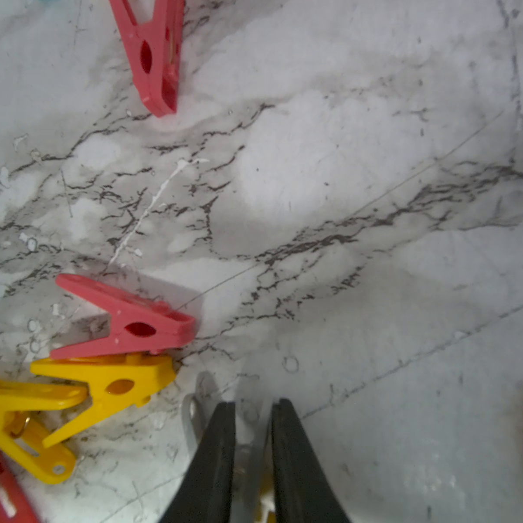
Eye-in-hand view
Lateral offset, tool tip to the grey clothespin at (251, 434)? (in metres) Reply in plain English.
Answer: The lateral offset of the grey clothespin at (251, 434) from the gripper fingertips is 0.001 m to the left.
